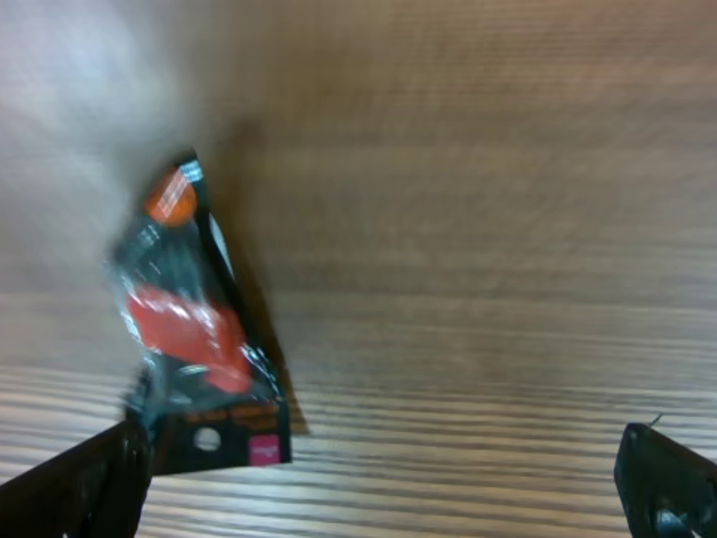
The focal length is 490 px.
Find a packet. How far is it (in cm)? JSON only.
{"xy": [206, 405], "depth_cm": 21.9}
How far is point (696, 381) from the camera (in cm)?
20.0
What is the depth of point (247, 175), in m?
0.22
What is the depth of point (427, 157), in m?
0.20
